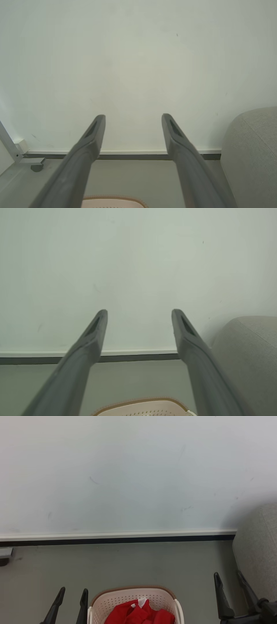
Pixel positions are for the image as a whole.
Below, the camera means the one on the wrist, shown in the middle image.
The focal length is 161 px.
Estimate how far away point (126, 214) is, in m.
0.518
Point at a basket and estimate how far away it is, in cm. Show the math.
Position in the image: (137, 408)
Edges: (99, 410), (190, 410)
Size in pixels = 190 - 99 = 91 px
Physical size ≈ 25.5 cm
Depth = focal length · physical size / size in pixels = 161 · 25.5 / 91 = 45.1 cm
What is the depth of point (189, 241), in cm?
60.4
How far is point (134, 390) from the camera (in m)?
0.646
